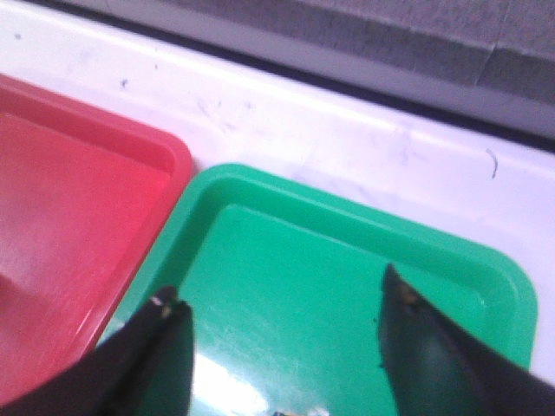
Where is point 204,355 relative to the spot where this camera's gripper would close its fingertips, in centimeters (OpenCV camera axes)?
(-1.6, -0.3, -3.8)

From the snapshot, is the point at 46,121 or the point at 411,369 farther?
the point at 46,121

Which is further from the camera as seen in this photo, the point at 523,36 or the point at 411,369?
the point at 523,36

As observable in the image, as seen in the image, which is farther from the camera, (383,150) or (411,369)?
(383,150)

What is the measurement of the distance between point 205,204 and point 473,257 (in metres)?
0.197

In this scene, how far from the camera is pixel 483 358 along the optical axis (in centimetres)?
7.1

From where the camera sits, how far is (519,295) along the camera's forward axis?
281 mm

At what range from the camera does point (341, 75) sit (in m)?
0.390

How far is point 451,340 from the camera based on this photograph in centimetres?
7.7

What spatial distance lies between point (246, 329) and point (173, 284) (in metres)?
0.064

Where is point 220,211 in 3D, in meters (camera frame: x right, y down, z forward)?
(-0.044, 0.011, 0.349)

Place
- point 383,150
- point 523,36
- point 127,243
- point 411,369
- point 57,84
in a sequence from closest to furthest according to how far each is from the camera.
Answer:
1. point 411,369
2. point 523,36
3. point 127,243
4. point 383,150
5. point 57,84

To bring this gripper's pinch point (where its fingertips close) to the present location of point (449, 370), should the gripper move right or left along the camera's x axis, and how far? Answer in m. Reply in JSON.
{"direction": "right", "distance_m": 0.027}

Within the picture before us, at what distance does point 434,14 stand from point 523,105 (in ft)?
0.321

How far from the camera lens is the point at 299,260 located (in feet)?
1.079

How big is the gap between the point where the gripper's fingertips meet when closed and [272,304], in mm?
204

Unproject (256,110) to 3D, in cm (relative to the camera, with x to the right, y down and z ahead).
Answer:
(-1.8, -8.3, 40.3)

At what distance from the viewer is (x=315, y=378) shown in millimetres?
291

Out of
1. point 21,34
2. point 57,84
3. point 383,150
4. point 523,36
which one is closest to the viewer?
point 523,36

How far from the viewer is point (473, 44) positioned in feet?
0.979

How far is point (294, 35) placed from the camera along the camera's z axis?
0.359m

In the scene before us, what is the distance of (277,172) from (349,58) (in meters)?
0.114

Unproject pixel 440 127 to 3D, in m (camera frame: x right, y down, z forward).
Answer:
(0.147, -0.062, 0.380)

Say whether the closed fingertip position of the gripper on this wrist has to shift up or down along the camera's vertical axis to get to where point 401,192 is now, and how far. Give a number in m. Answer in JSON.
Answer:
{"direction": "up", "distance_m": 0.036}

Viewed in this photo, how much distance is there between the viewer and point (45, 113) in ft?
1.259

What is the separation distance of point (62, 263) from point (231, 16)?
9.74 inches

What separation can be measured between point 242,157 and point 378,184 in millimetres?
120
